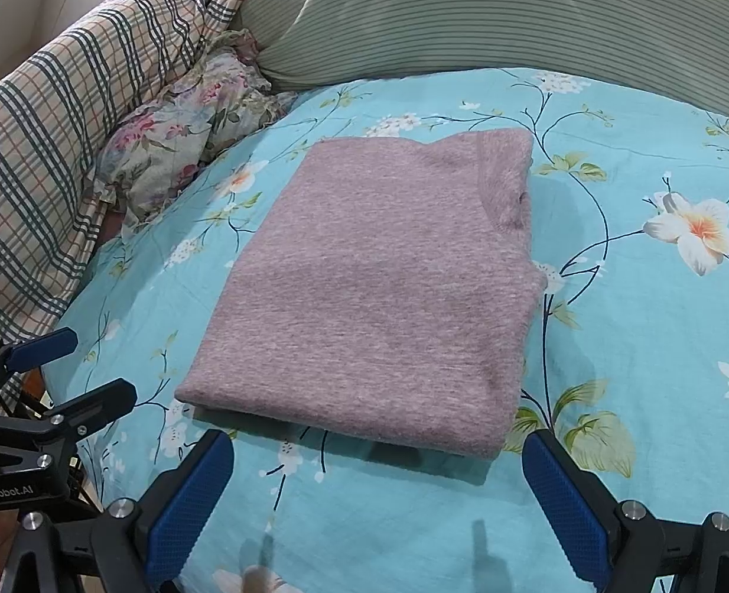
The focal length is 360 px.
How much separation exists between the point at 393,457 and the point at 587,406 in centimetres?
11.3

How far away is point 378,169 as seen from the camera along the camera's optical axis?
0.33m

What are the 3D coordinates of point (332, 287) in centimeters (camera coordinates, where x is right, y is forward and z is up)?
(-2.0, 23.4, 0.6)

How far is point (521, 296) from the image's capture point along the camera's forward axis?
0.17 m

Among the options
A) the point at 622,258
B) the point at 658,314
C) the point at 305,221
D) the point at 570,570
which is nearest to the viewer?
the point at 570,570

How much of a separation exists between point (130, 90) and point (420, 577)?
2.563 feet

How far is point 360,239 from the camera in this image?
0.808 feet

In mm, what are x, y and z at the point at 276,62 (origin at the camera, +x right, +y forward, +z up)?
(-186, 636, 493)

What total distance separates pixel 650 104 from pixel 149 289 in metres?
0.69

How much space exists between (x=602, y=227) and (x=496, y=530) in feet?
0.82

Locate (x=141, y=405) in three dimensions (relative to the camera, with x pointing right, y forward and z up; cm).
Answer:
(-19.9, 26.9, -9.2)

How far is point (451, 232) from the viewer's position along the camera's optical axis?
22.7 centimetres

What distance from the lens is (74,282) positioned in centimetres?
48.7

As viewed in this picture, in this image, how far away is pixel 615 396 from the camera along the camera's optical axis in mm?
164

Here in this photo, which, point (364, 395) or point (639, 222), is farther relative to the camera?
point (639, 222)

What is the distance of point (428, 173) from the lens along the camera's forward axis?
11.85 inches

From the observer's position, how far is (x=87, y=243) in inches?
20.35

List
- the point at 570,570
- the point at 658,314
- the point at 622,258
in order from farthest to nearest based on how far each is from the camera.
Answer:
the point at 622,258 → the point at 658,314 → the point at 570,570

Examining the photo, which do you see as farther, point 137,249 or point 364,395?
point 137,249

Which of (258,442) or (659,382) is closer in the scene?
(659,382)

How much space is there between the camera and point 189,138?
0.57m

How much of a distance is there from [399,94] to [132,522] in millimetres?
580

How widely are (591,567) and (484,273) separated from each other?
0.511ft
